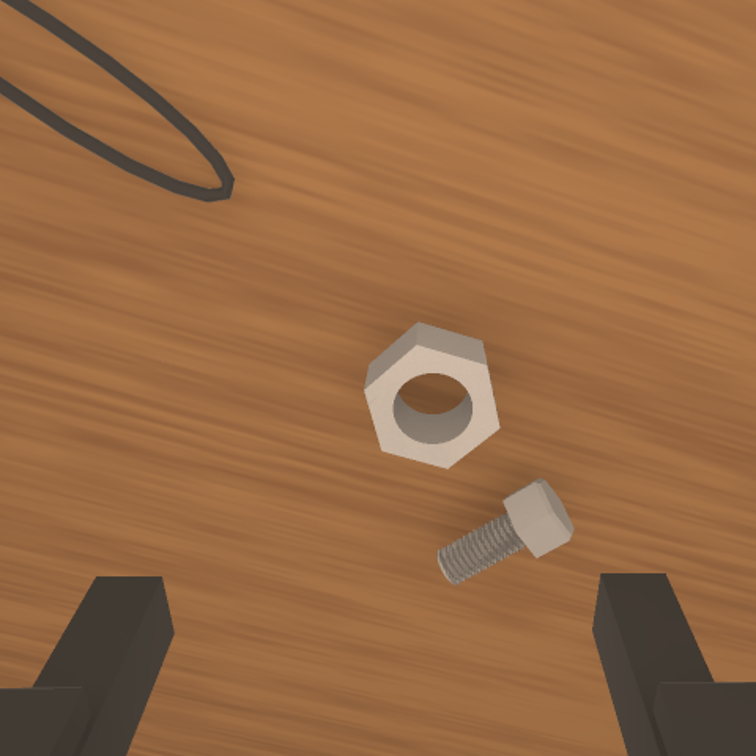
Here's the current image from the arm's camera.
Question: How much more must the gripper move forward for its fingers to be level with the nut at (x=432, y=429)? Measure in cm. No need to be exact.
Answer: 7

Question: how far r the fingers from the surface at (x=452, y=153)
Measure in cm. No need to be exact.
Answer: 11

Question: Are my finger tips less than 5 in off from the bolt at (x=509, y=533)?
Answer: Yes.

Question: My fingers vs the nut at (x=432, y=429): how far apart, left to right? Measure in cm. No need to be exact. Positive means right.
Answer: 1

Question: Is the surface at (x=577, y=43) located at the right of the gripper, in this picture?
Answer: Yes.

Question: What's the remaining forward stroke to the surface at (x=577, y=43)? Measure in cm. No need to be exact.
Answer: 8

